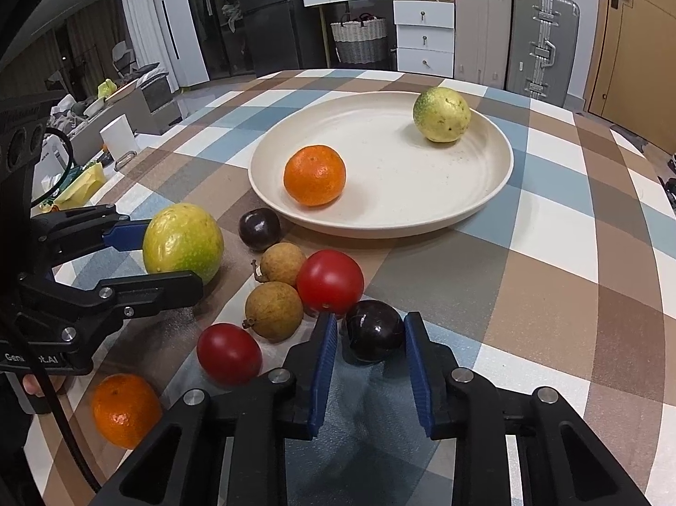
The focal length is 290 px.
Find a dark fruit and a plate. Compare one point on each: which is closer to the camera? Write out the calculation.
Dark fruit: at (372, 324), depth ≈ 11.3 cm
Plate: at (408, 185), depth ≈ 19.7 cm
Compare the depths: 11.3 < 19.7
Closer to the camera: dark fruit
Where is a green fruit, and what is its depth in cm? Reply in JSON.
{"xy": [182, 236], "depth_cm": 11.7}
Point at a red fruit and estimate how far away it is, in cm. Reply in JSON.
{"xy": [228, 354], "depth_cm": 10.4}
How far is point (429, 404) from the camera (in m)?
0.073
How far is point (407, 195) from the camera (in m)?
0.191
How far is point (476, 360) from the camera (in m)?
0.121
